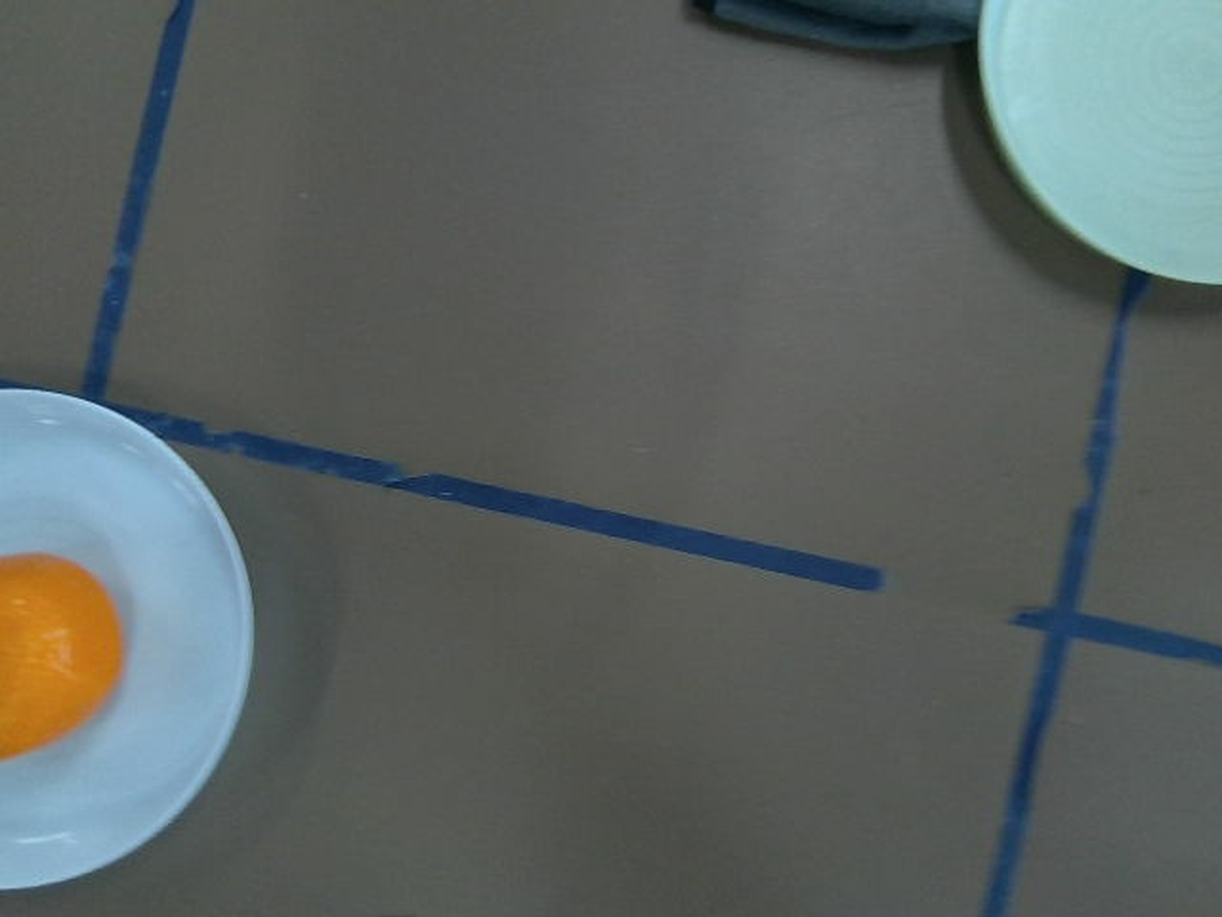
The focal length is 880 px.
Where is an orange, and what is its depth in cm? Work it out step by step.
Position in the image: (62, 631)
Endpoints: (62, 558), (62, 736)
Apparent size = 736 - 558 = 178 px
Physical size ~ 6.5 cm
Depth = focal length * physical size / apparent size = 880 * 6.5 / 178 = 32.1 cm
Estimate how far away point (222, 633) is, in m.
0.345
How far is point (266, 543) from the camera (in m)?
0.351
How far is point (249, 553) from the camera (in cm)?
35.1
